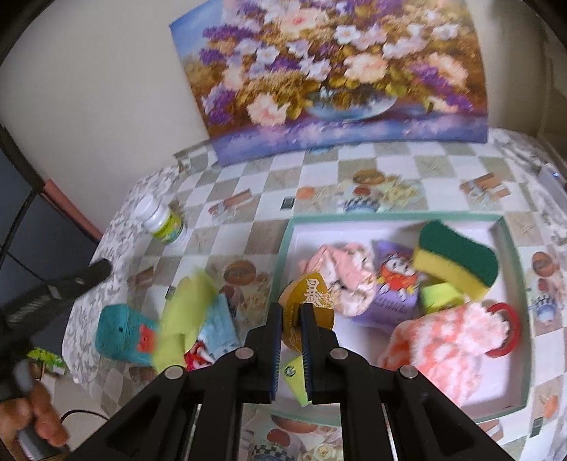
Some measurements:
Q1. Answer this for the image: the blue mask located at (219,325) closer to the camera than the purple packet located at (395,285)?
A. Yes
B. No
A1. B

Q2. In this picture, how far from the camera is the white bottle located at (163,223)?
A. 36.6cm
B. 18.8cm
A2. A

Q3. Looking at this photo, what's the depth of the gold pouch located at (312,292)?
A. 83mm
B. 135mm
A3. B

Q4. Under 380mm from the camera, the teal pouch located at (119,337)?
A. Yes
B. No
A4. A

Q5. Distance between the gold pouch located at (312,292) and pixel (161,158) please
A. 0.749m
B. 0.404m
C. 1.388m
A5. A

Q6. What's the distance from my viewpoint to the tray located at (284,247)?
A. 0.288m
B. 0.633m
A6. A

